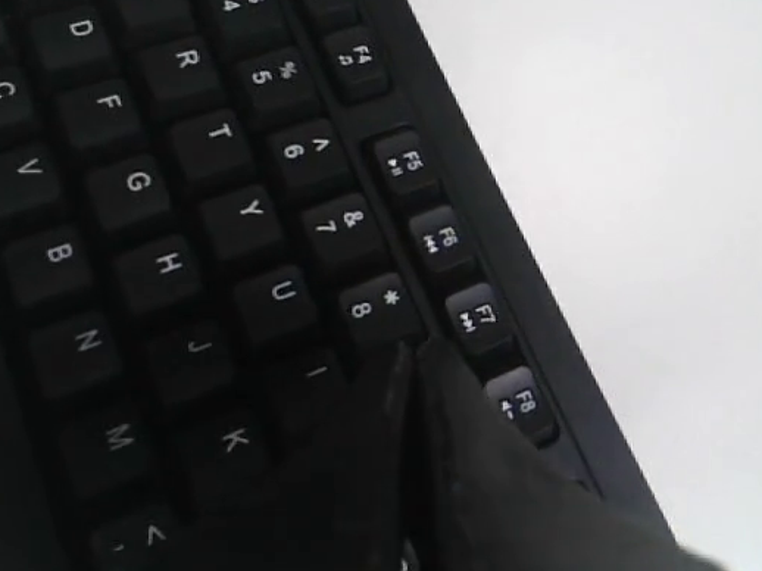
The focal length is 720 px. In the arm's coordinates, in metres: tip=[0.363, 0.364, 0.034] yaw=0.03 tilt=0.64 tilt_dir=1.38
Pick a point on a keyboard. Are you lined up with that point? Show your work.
Keyboard: at (216, 190)
Going straight down, the gripper lands at: (387, 431)
Offset right in the picture: about -0.038 m
Offset up in the picture: about 0.049 m
Picture right, in the arm's axes = (cos(yaw), sin(yaw)) = (cos(0.03), sin(0.03)) = (1.000, 0.030)
Picture up, in the arm's axes = (-sin(yaw), cos(yaw)) = (-0.030, 1.000)
Move = offset right * picture right + offset up * picture up = -0.038 * (1.000, 0.030) + 0.049 * (-0.030, 1.000) = (-0.039, 0.048) m
New position = tip + move = (0.363, 0.364) + (-0.039, 0.048) = (0.324, 0.412) m
Distance to move = sqrt((-0.039)^2 + 0.048^2) = 0.062 m
Lined up (within 0.02 m)? 0.062 >= 0.02, so no
